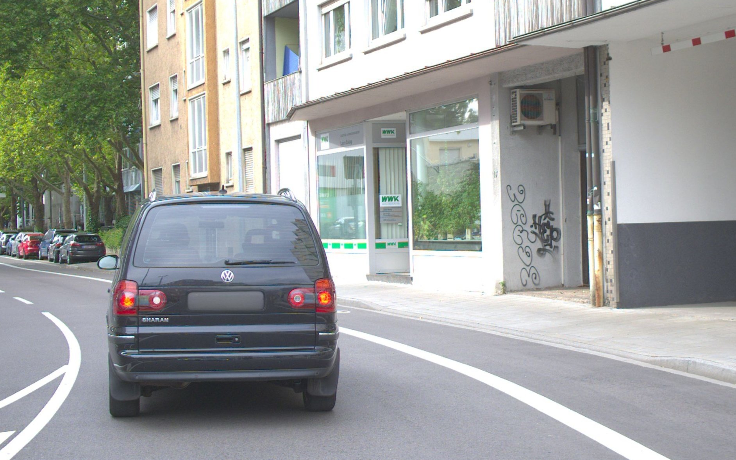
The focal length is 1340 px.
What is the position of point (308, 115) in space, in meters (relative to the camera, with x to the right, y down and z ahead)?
(-1.32, -2.53, 29.84)

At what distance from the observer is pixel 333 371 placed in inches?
364

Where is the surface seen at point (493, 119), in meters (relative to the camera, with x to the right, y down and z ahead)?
(2.18, -1.90, 23.10)

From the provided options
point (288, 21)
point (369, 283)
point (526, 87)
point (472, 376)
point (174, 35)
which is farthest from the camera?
point (174, 35)

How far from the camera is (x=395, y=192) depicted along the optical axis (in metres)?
28.6

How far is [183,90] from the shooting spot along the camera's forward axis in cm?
4559

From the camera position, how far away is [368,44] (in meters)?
28.8

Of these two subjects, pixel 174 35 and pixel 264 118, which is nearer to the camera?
pixel 264 118

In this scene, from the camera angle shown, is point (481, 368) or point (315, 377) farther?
point (481, 368)

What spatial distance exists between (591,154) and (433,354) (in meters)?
8.50

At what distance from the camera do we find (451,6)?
25.0m

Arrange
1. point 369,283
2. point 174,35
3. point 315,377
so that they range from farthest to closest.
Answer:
1. point 174,35
2. point 369,283
3. point 315,377

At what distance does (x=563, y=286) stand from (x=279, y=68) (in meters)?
14.5

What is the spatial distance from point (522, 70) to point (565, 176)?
2246mm

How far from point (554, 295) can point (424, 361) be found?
323 inches

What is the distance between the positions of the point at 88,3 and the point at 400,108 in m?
27.0

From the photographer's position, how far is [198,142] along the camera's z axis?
43.6 meters

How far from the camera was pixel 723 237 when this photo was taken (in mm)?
19684

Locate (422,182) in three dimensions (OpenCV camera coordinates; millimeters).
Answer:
(1064, -911, 26109)

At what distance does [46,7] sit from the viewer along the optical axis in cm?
5505

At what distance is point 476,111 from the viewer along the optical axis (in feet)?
78.1

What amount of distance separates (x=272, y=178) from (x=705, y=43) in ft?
64.4

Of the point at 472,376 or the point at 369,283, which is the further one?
the point at 369,283
